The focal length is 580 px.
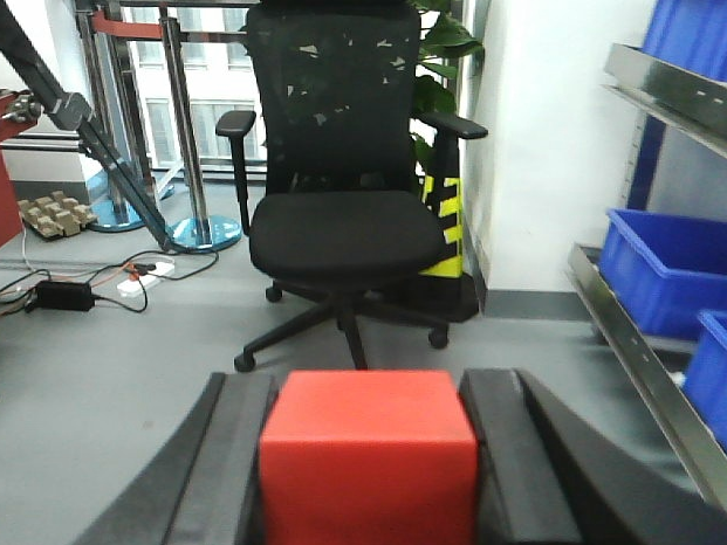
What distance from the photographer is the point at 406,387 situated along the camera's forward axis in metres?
0.101

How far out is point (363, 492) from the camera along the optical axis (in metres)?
0.089

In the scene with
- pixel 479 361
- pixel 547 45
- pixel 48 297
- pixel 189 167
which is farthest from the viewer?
pixel 189 167

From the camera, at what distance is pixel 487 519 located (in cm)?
8.2

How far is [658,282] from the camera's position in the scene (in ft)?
3.988

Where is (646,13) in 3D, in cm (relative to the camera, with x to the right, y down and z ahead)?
(70.5, -64.7, 143.3)

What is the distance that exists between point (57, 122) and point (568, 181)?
1.408 meters

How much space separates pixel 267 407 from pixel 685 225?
1585mm

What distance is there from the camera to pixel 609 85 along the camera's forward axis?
1405 millimetres

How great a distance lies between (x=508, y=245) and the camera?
177.7 centimetres

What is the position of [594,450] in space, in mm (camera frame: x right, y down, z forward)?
(31, 24, 80)

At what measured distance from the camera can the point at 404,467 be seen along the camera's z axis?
0.286 feet

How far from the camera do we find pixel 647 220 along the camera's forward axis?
1443mm

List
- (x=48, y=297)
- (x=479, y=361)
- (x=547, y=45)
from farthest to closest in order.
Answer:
1. (x=48, y=297)
2. (x=479, y=361)
3. (x=547, y=45)

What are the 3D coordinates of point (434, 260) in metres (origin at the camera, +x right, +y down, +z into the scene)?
(0.171, -0.031, 1.389)

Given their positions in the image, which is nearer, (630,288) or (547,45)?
(630,288)

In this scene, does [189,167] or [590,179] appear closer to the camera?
[590,179]

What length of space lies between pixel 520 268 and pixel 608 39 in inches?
27.02

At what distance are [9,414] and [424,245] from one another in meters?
1.137

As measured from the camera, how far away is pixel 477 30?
6.790ft

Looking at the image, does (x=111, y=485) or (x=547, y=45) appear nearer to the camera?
(x=111, y=485)

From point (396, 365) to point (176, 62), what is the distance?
4.151 feet

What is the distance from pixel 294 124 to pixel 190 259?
84.3 centimetres
